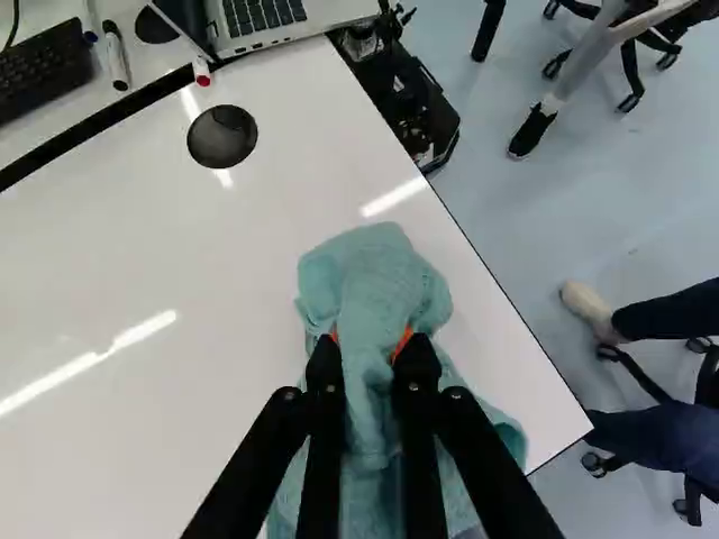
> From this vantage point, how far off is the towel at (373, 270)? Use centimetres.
Looks like 14.1 centimetres.
